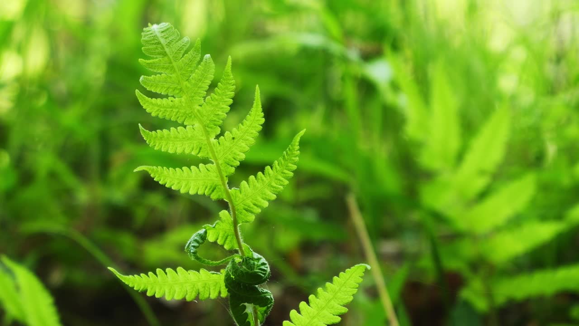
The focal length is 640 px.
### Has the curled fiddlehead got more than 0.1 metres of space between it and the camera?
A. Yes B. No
A

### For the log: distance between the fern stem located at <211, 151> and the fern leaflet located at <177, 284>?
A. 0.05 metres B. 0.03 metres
A

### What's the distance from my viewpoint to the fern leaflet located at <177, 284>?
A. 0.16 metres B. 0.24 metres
B

